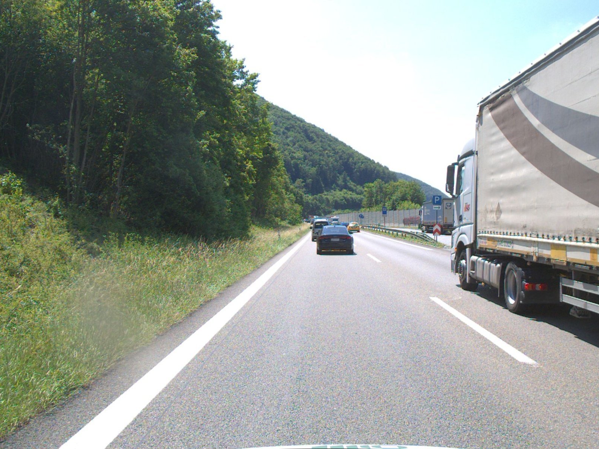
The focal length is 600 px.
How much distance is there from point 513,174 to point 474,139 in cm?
322

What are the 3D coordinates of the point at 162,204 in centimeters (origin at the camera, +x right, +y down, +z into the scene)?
(-594, -82, 2652)

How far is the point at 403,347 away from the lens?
7543 millimetres

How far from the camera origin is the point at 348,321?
31.5 feet

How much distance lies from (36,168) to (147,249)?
13231 mm

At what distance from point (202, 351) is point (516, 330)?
4559mm

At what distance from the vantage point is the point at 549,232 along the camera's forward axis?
9.02 metres

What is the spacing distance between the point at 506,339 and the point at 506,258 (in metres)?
4.40

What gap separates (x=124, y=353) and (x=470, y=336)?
15.0 ft

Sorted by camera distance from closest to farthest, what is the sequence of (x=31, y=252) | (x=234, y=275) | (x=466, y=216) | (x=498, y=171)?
1. (x=498, y=171)
2. (x=31, y=252)
3. (x=466, y=216)
4. (x=234, y=275)

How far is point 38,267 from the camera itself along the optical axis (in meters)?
13.0

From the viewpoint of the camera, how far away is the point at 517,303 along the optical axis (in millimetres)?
10512

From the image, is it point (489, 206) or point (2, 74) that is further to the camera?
point (2, 74)

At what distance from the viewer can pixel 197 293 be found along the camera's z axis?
38.3ft

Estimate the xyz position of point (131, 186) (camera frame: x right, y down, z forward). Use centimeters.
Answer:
(-685, -148, 2508)

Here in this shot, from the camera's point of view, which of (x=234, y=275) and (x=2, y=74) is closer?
(x=234, y=275)

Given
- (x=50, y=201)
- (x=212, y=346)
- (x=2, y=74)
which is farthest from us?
(x=2, y=74)

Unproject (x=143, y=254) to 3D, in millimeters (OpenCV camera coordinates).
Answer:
(-4415, 825, 17364)

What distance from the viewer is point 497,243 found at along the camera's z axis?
11.6m

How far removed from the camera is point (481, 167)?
12957 millimetres

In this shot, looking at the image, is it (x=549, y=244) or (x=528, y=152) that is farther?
(x=528, y=152)

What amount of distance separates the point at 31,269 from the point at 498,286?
9946mm

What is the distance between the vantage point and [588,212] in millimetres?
7749
